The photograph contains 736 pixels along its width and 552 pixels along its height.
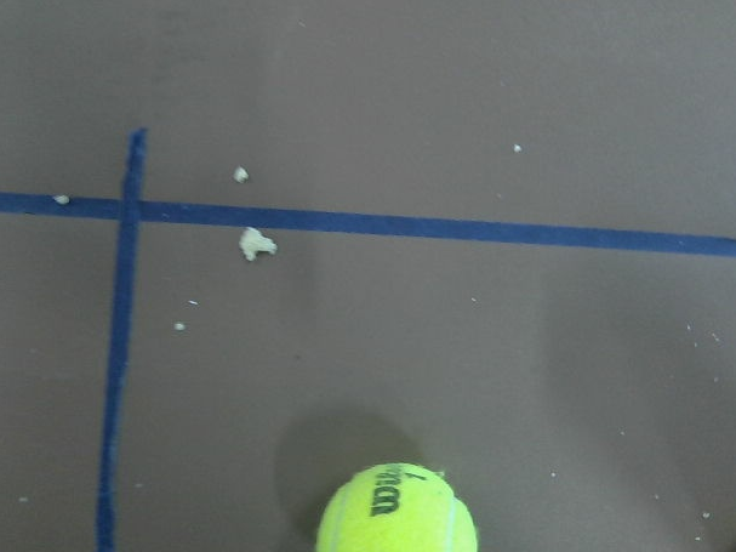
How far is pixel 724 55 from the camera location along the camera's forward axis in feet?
0.936

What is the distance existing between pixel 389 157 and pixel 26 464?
0.230m

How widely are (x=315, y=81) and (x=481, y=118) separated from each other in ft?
0.275

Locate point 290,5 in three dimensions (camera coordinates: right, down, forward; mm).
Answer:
(-38, -132, 273)

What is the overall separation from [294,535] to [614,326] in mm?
189

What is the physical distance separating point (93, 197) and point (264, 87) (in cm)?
9.8

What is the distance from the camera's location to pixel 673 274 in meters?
0.285

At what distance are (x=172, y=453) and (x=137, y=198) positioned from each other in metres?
0.124

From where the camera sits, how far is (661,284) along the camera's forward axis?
0.285 m

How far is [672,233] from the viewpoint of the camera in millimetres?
285

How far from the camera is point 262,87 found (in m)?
0.273

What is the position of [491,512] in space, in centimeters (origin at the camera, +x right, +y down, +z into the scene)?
(6.2, 11.8, 28.1)

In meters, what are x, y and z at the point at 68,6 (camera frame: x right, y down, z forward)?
(-0.144, -0.129, 0.268)

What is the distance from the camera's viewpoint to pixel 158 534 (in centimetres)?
27.2

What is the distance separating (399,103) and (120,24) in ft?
0.458

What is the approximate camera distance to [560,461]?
0.928ft

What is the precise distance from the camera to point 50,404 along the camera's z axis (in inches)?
10.59

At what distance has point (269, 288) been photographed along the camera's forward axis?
27.5 cm
